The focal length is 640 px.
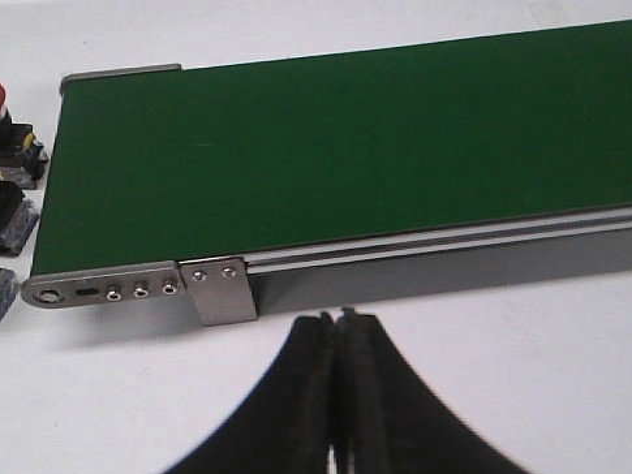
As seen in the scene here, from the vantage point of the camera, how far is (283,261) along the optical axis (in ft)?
1.14

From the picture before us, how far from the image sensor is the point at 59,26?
562 millimetres

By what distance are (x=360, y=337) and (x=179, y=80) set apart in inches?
13.58

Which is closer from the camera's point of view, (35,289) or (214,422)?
(35,289)

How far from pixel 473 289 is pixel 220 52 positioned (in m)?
0.29

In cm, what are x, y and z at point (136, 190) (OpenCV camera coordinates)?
(-10.2, -2.6, 36.5)

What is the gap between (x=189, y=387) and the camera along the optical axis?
1.223 feet

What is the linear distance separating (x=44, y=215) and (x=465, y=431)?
32.8 centimetres

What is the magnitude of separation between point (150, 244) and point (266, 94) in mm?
126

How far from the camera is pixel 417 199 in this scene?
352 millimetres

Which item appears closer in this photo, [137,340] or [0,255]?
[137,340]

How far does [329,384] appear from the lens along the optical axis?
102 millimetres

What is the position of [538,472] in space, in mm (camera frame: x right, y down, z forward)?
(116, 122, 337)

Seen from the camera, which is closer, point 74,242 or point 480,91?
point 74,242

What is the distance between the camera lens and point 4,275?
0.40 meters

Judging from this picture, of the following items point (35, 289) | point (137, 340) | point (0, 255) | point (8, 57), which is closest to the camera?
point (35, 289)

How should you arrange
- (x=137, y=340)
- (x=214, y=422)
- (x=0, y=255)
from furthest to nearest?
1. (x=0, y=255)
2. (x=137, y=340)
3. (x=214, y=422)

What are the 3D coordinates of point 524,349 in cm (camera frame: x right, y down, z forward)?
(12.2, 6.6, 37.4)

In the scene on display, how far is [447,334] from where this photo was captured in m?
0.38

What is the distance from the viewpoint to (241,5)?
0.57 m

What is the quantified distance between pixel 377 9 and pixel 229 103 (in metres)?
0.22

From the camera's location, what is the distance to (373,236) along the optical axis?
34.1cm
